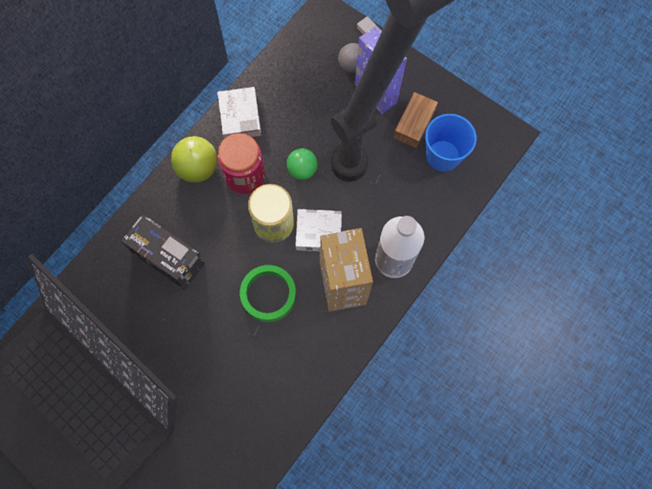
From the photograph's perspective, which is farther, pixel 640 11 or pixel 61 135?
pixel 640 11

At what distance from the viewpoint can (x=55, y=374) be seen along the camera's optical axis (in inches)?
48.02

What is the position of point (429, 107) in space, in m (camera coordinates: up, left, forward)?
(0.259, -0.197, 1.348)

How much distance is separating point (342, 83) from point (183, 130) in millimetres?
843

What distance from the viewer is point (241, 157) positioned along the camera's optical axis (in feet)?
4.024

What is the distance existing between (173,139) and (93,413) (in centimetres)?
107.8

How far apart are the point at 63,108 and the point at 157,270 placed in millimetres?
570

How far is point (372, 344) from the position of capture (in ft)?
4.106

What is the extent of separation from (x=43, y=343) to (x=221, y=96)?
0.552m

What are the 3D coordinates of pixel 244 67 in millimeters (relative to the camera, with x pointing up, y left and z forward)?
(541, 250, 2170)

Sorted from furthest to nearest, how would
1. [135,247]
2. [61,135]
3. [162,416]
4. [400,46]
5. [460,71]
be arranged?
[460,71] > [61,135] > [135,247] > [162,416] > [400,46]

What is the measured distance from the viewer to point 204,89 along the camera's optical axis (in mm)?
2147

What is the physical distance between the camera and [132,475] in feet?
3.877

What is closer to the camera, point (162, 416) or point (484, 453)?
point (162, 416)

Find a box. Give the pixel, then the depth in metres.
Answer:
(315, 227), 1.283 metres

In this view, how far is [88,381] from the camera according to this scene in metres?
1.216

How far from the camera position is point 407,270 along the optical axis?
125.3cm

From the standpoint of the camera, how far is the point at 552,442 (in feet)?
6.113
